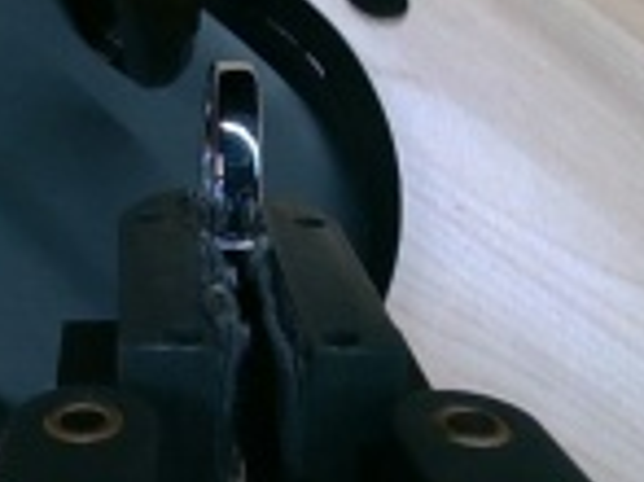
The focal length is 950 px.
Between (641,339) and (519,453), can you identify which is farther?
(641,339)

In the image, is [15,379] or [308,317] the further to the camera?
[15,379]

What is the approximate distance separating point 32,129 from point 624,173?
0.613 ft

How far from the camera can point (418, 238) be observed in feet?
1.005

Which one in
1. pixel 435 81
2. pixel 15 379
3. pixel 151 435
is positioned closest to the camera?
pixel 151 435

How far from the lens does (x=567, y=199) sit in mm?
319

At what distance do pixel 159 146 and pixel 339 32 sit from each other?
0.063 metres

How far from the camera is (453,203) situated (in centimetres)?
31.0

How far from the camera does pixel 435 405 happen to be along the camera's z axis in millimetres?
79

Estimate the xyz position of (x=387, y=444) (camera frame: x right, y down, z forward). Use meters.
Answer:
(0.005, 0.016, 0.077)

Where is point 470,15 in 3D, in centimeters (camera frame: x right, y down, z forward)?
(4.6, -7.2, 31.9)

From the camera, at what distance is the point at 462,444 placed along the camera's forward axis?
7.5 centimetres

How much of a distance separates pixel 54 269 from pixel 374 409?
8.40 inches

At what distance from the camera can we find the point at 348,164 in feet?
0.980

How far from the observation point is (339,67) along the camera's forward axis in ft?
0.956

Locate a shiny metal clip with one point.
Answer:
[230, 146]

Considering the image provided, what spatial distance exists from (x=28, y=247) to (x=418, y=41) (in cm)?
13.9

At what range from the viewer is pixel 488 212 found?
0.312 m
